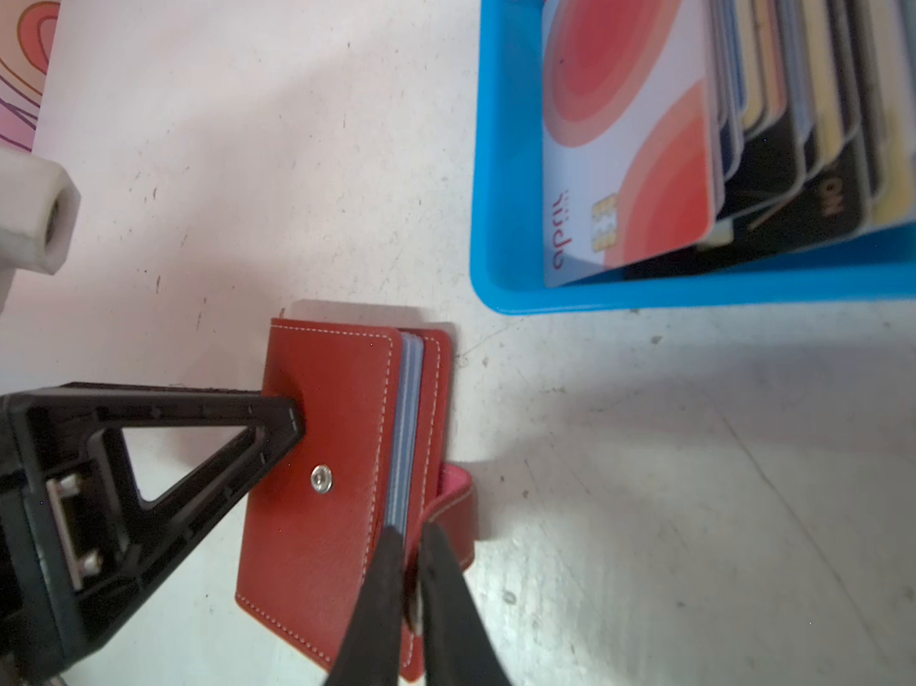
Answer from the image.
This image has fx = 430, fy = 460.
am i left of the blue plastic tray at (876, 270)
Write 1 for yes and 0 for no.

1

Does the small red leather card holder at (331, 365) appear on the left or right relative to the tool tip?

left

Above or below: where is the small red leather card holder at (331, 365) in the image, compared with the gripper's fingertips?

above

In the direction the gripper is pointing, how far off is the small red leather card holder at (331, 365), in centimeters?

6.7 centimeters

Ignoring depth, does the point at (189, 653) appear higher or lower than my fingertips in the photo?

lower

